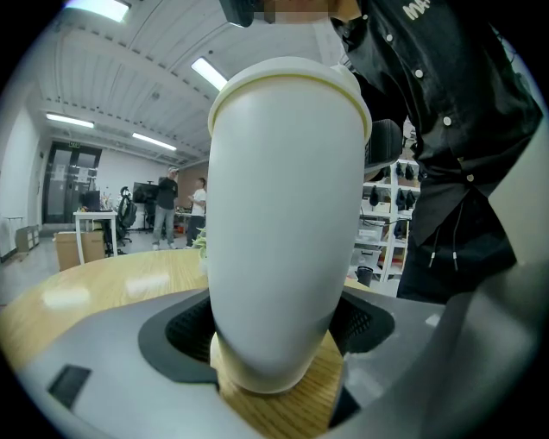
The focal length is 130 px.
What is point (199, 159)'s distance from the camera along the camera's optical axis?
4.03 metres

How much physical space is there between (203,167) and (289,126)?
5.01m

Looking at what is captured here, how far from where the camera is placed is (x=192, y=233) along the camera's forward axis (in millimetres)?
2537

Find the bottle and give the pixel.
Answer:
[287, 197]

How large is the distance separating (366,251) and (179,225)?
571.4 cm

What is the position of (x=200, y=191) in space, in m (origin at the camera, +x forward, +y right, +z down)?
(2.585, -1.600, -0.604)

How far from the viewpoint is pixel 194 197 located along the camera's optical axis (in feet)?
8.48

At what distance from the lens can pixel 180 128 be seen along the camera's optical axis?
8.185ft

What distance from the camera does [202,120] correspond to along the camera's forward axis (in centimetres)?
231.1

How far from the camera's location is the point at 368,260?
1.94 m

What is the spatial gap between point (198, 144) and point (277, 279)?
15.468ft

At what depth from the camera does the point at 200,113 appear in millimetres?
2076

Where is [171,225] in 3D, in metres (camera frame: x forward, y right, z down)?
(2.471, -2.303, 0.131)

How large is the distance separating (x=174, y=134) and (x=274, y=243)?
4473 mm

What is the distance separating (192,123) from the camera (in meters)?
2.38
